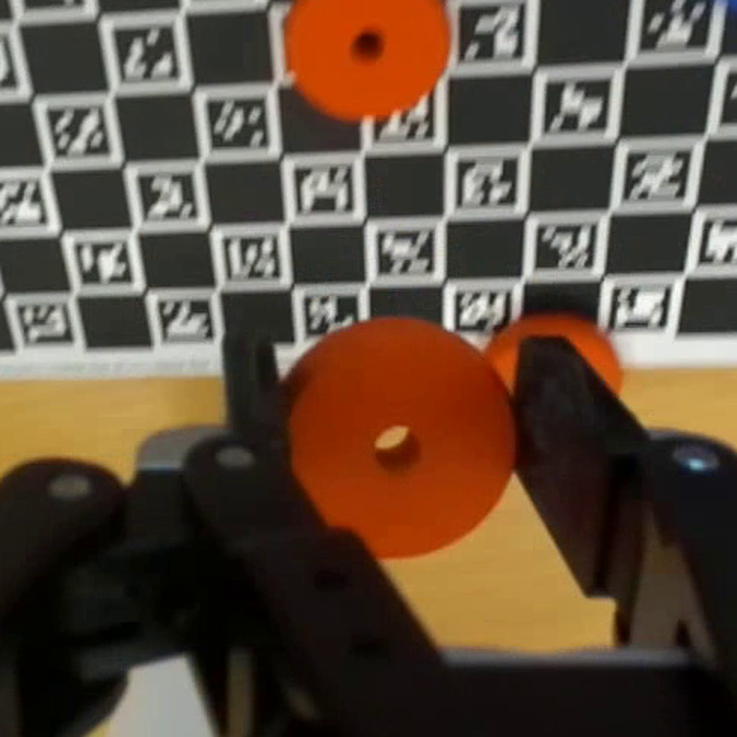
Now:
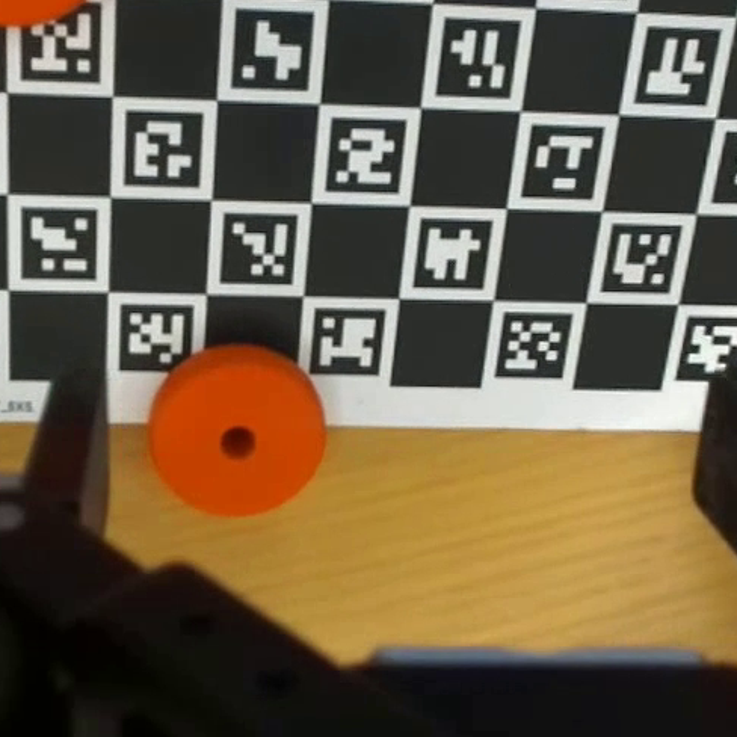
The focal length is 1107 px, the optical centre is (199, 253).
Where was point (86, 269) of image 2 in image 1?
[427, 268]
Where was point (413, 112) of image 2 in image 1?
[698, 141]
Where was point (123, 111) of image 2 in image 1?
[454, 158]
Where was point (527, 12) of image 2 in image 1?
out of view
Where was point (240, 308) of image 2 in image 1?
[550, 289]
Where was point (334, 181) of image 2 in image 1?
[629, 195]
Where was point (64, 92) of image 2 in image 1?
[407, 150]
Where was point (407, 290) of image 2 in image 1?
[691, 269]
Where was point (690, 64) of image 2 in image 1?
out of view
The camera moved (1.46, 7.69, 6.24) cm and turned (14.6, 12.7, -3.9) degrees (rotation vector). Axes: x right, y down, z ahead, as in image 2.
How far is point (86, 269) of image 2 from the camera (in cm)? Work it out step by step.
Match in image 1: (427, 268)
Lens distortion: small
Without the rotation = (427, 268) rotated by (-14.6, -12.7, 3.9) degrees = (170, 563)
Disparity in y = 563 − 269 = 294 px
Pixels from centre = 563 − 253 = 310 px
Depth = (focal length × move down − pixels from centre × move ahead) / disparity = (1107 × 7.69 − 310 × 6.24) / 294 = (8512.83 − 1934.4) / 294 = 6578.43 / 294 = 22.4 cm
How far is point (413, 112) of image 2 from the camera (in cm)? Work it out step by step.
Match in image 1: (698, 141)
Lens distortion: small
Without the rotation = (698, 141) rotated by (-14.6, -12.7, 3.9) degrees = (425, 448)
Disparity in y = 448 − 112 = 336 px
Pixels from centre = 448 − 253 = 195 px
Depth = (focal length × move down − pixels from centre × move ahead) / disparity = (1107 × 7.69 − 195 × 6.24) / 336 = (8512.83 − 1216.8) / 336 = 7296.03 / 336 = 21.7 cm
